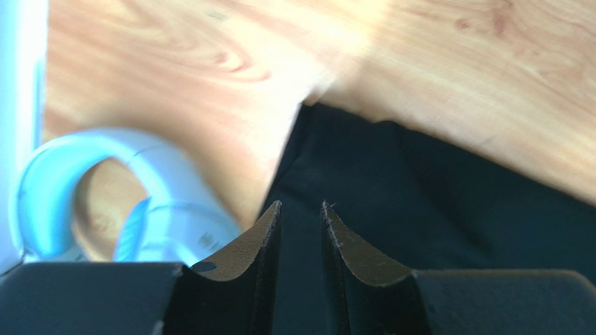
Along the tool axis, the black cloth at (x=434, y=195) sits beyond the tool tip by 4.7 cm.
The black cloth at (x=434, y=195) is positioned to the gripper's right.
